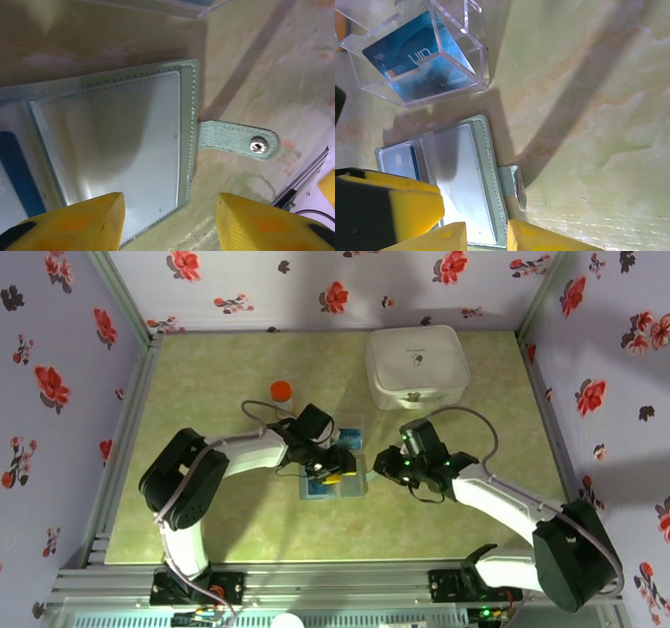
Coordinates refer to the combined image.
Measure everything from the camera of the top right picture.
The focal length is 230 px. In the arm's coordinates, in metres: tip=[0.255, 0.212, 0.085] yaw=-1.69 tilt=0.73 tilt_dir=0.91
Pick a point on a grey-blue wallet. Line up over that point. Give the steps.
Grey-blue wallet: at (469, 183)
Where the gripper would land: (554, 189)
Gap right in the picture ~ -0.065 m
Gap up in the picture ~ -0.003 m
Picture right, in the arm's axes = (cos(yaw), sin(yaw)) = (cos(-1.69), sin(-1.69)) = (-0.119, -0.993)
Picture up, in the arm's axes = (-sin(yaw), cos(yaw)) = (0.993, -0.119)
Move = gap right * picture right + gap up * picture up = -0.065 * (-0.119, -0.993) + (-0.003) * (0.993, -0.119) = (0.005, 0.065) m
Target = tip + move = (0.255, 0.212) + (0.005, 0.065) = (0.260, 0.277) m
Distance to move = sqrt(0.005**2 + 0.065**2) = 0.065 m
Lined up before the move (within 0.02 m)? 0.065 >= 0.02, so no
